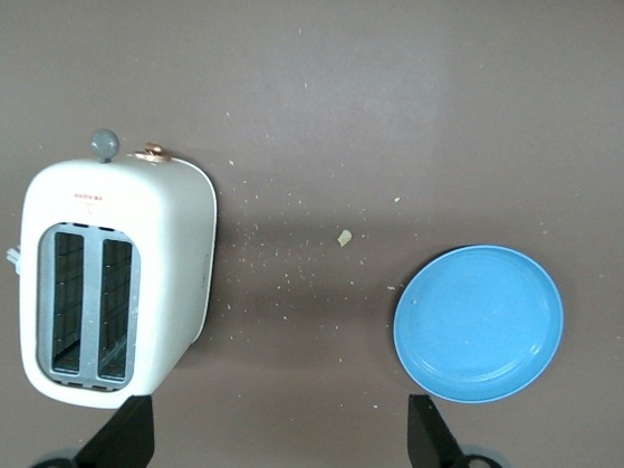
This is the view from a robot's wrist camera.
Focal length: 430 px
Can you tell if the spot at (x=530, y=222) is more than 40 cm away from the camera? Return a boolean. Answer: True
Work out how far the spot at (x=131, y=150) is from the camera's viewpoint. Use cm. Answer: 49.9
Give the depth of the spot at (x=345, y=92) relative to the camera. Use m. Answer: 0.483
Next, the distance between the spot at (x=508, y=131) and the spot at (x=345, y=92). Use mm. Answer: 188
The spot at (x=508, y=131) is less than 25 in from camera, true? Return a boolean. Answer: True
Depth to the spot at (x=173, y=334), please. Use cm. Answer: 39.8
